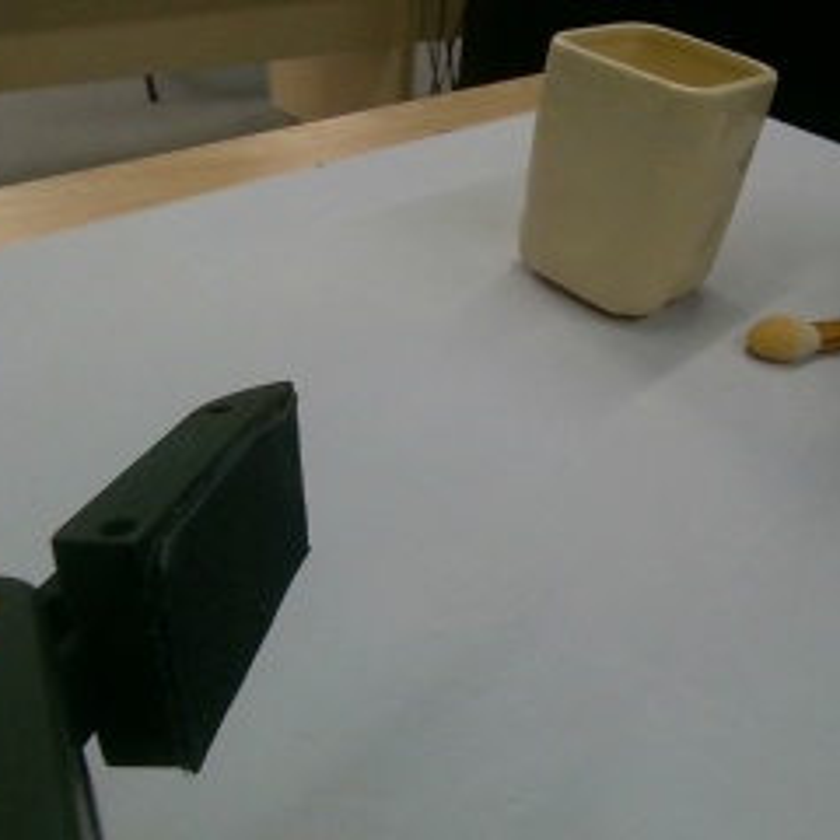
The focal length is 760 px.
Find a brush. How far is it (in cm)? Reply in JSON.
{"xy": [785, 341], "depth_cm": 35.7}
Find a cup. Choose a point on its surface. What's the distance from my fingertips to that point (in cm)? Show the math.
Where the fingertips would meet: at (589, 433), depth ~ 11.2 cm
Cup: at (652, 110), depth ~ 30.1 cm
Ahead = object depth - fingertip depth = 30.1 - 11.2 = 18.9 cm
Right of the fingertips ~ 4.2 cm
Down from the fingertips ~ -12.5 cm
Distance = sqrt(ahead**2 + right**2 + down**2) = sqrt(18.9**2 + 4.2**2 + (-12.5)**2) = 23.0 cm
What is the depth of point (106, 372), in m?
0.288
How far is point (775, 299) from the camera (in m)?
0.408
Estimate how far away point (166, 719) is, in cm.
6.9
